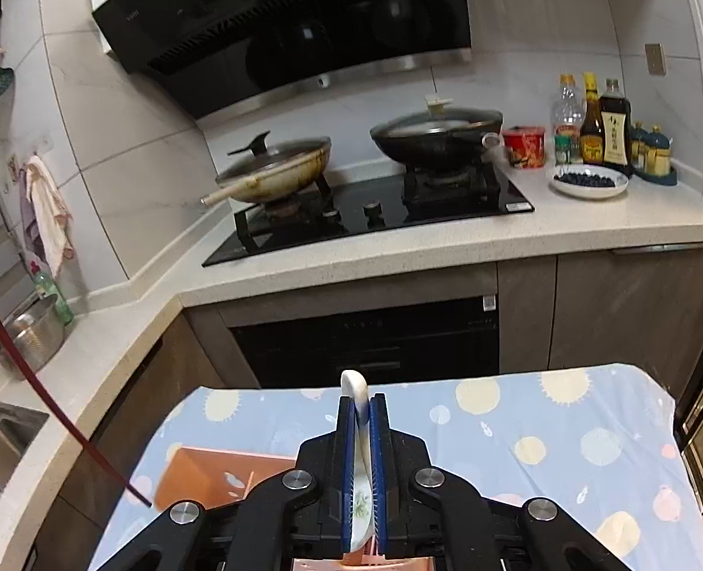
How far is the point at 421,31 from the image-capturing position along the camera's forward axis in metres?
0.797

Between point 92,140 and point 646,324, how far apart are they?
1372mm

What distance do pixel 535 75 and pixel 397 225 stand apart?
0.736 m

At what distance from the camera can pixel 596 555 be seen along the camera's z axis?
0.043 meters

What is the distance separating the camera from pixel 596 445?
28.6 cm

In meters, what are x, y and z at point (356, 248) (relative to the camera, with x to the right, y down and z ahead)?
(0.009, -0.071, 0.687)

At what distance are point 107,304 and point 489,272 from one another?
92.7 cm

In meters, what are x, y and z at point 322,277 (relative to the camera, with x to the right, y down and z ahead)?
(-0.053, -0.014, 0.678)

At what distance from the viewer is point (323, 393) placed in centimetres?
44.1

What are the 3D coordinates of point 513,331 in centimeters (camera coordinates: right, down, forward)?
(33.5, 9.0, 69.3)

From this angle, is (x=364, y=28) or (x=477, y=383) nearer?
(x=477, y=383)

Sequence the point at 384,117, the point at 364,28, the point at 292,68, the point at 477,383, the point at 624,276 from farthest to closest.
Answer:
the point at 384,117 > the point at 292,68 > the point at 364,28 > the point at 624,276 > the point at 477,383

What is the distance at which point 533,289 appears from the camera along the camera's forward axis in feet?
2.082

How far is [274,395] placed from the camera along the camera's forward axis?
1.497 feet

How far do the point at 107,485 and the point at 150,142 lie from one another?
88.2 cm

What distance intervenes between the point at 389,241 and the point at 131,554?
65.2 cm

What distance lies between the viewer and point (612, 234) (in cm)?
53.1

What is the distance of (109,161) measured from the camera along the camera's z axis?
0.727 meters

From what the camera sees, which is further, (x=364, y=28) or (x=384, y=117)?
(x=384, y=117)

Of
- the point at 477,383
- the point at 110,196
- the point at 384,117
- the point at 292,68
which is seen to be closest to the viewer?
the point at 477,383

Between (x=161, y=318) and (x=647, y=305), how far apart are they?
3.456 feet

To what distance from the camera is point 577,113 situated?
82.7 cm

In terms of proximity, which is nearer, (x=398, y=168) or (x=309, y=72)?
(x=309, y=72)
